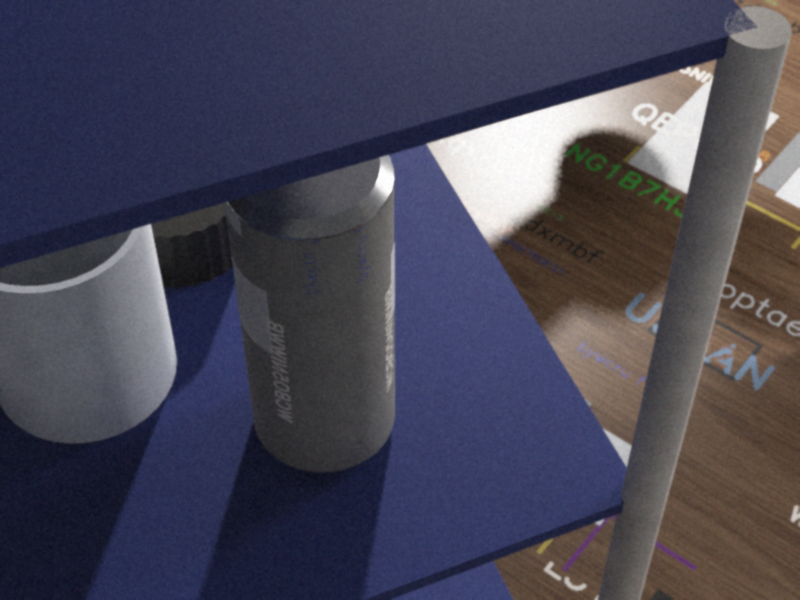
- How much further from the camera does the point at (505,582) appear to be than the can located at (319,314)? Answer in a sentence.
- Compared with the can located at (319,314), the point at (505,582) is farther from the lens by 11.5 in.
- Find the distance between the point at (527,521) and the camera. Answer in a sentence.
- Looking through the camera, the point at (527,521) is about 20.0 in away.
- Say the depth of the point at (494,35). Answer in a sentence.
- From the lens, the point at (494,35) is about 13.8 in away.
